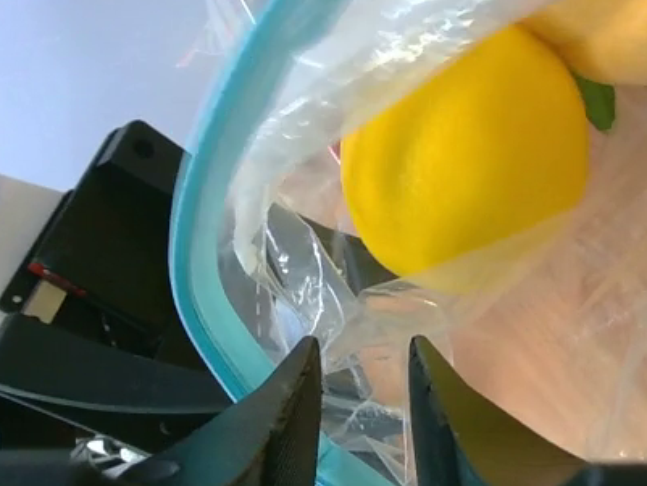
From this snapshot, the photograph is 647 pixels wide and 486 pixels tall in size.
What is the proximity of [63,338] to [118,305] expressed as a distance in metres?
0.029

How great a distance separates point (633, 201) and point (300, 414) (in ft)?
0.549

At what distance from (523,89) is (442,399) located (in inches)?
3.32

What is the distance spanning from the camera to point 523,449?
0.076 metres

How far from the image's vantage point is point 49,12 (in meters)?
0.553

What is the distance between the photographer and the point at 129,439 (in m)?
0.201

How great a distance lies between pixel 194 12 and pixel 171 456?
0.569m

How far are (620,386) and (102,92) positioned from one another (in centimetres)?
53.6

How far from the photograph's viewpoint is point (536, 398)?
289 mm

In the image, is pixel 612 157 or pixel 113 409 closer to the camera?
pixel 113 409

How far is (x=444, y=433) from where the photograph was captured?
0.283 feet

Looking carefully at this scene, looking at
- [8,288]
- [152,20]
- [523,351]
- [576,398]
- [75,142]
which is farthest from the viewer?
[75,142]

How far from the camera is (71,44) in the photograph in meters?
0.575

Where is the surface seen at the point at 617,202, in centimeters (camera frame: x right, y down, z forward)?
(10.7, -1.5, 21.9)

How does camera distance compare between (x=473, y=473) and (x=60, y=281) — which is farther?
(x=60, y=281)

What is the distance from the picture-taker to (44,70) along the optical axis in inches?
22.98

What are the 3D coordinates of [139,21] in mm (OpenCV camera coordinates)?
(-164, -198, 579)

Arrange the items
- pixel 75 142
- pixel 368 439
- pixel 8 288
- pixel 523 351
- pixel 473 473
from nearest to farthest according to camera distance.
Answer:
pixel 473 473 → pixel 368 439 → pixel 8 288 → pixel 523 351 → pixel 75 142

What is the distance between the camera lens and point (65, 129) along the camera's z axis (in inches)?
24.64

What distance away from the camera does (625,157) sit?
21.1 cm

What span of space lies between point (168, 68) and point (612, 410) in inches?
20.28

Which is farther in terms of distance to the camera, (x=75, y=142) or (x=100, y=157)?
(x=75, y=142)

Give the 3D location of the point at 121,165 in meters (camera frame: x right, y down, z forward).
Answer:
(-0.068, -0.026, 0.219)
